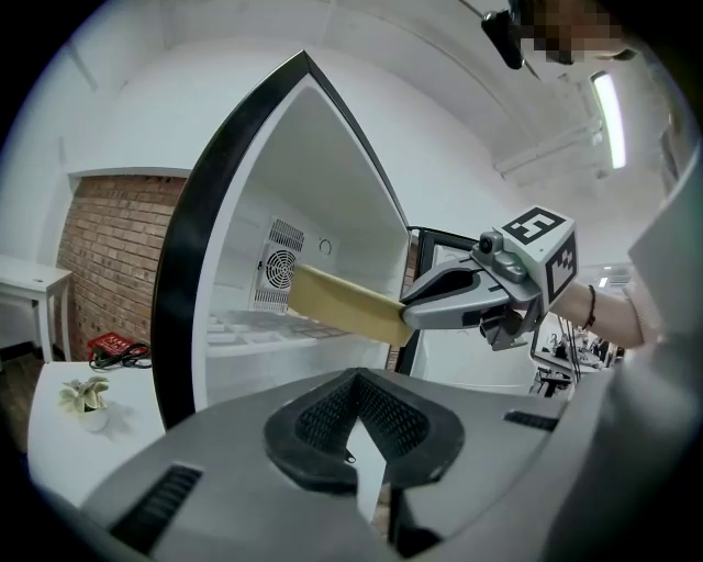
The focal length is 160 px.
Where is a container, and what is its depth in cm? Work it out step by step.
Location: (341, 305)
Opposite edges: (291, 285), (411, 332)
Span in the image = √((411 − 291)² + (332 − 285)²) = 129 px
True span ≈ 13.4 cm
Depth = focal length × true span / span in the image = 160 × 13.4 / 129 = 16.6 cm
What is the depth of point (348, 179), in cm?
22.7
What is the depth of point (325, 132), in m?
0.146
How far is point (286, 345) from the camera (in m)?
0.138
